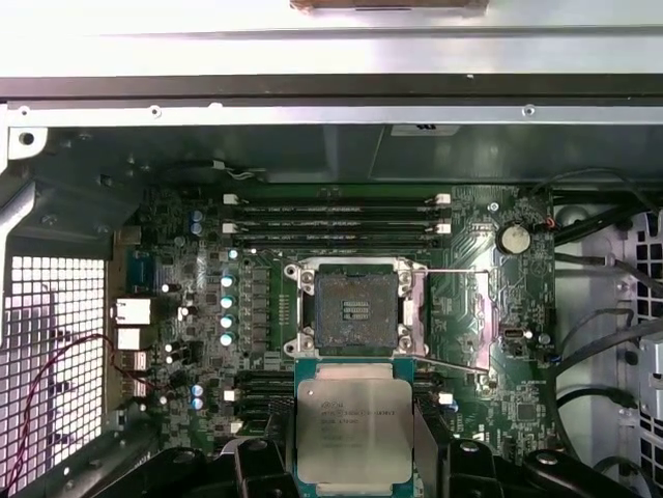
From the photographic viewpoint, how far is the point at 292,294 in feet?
0.974

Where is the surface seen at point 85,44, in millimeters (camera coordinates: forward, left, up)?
(319, 191, 164)

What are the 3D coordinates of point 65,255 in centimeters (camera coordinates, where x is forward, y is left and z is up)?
(22.4, 14.5, -0.1)

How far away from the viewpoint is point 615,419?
302mm

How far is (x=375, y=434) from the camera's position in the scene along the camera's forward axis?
150 millimetres

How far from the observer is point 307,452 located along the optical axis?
0.151 meters

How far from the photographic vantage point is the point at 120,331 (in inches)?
10.64

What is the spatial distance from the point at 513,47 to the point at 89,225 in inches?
12.70

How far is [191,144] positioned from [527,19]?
0.909 feet

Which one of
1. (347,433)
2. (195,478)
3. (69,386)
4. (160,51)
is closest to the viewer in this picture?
(195,478)

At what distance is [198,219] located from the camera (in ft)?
0.963

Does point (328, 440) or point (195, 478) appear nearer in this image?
point (195, 478)

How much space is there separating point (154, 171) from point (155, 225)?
5.7cm

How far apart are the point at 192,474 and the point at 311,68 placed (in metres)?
0.295

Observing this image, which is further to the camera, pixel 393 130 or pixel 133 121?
pixel 393 130

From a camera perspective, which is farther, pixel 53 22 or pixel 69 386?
pixel 53 22

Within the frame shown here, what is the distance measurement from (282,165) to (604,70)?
0.262 m

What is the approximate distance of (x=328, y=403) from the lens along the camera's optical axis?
0.152 m

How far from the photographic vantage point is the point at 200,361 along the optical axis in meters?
0.297

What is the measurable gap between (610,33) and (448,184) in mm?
177

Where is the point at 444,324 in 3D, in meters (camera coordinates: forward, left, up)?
(0.294, -0.083, -0.051)

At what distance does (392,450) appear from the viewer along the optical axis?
15.0cm

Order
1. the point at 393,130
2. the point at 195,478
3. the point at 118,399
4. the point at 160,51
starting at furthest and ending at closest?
the point at 160,51
the point at 118,399
the point at 393,130
the point at 195,478
